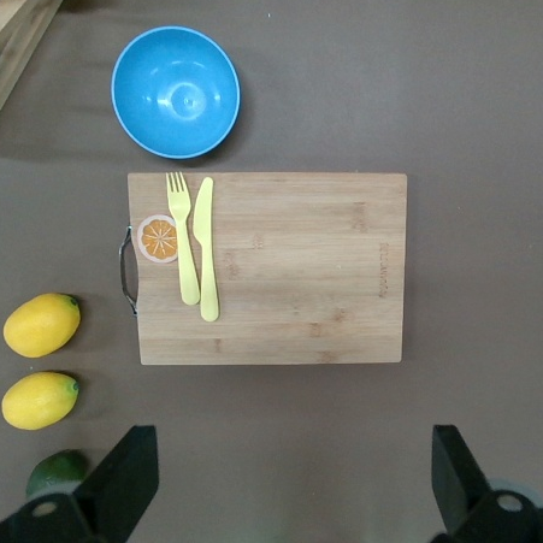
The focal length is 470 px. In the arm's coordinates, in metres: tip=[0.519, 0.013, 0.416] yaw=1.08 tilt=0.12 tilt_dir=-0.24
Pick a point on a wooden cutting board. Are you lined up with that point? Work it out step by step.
Wooden cutting board: pixel (310, 245)
Where the gripper would land: (306, 242)
Error right in the picture ≈ 0.005 m
Error up in the picture ≈ -0.003 m
Picture right, in the arm's axes = (cos(yaw), sin(yaw)) = (cos(1.08), sin(1.08)) = (0.471, 0.882)
Picture up, in the arm's axes = (-sin(yaw), cos(yaw)) = (-0.882, 0.471)
Move = error right × picture right + error up × picture up = 0.005 × (0.471, 0.882) + (-0.003) × (-0.882, 0.471) = (0.005, 0.003) m
Target = tip + move = (0.519, 0.013) + (0.005, 0.003) = (0.524, 0.016) m
Distance to move = √(0.005² + 0.003²) = 0.006 m
Lined up (within 0.02 m)? 0.006 < 0.02, so yes
